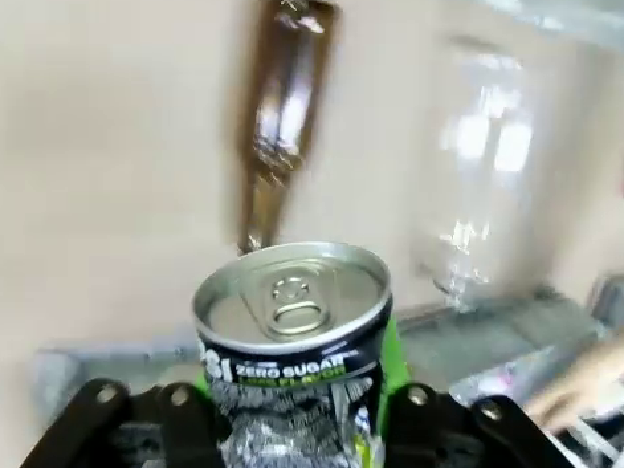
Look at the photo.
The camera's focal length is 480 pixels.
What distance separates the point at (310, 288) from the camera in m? 0.130
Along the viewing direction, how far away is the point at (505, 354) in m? 0.442
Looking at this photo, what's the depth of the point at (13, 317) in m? 0.323
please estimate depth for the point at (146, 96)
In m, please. 0.302
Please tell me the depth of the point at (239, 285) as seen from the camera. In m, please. 0.131
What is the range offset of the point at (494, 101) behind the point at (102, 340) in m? 0.057
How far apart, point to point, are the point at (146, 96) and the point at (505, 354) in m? 0.396
